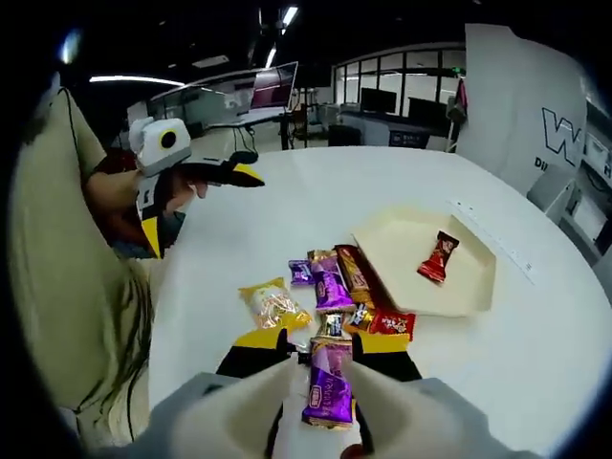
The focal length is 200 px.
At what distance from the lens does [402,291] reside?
0.687 feet

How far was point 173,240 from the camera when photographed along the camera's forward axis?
29.4cm

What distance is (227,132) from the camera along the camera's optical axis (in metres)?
4.324

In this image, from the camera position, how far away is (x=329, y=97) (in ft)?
14.266

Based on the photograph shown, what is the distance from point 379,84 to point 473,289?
537.9cm

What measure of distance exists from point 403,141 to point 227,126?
1.949m

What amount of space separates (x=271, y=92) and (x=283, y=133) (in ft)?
0.760

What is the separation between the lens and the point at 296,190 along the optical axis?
409mm

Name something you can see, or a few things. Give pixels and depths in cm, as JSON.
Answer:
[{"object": "purple snack packet", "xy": [330, 387], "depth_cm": 12.5}, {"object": "cream tray", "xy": [474, 286], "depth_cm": 20.1}, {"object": "yellow packet", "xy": [273, 304], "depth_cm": 18.8}]

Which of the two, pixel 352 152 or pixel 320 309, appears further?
pixel 352 152

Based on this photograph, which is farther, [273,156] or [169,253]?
[273,156]

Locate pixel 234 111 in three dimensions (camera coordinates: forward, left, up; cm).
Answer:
(416.5, 208.1, 334.7)

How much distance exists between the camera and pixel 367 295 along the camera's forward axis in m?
0.205

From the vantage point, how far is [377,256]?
0.826 feet

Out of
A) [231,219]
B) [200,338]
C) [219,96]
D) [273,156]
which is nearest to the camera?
[200,338]

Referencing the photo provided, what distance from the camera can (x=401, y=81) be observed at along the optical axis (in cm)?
300.5

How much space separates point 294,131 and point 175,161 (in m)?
4.498

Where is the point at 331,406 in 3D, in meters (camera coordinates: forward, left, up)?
(0.112, -0.012, -0.125)
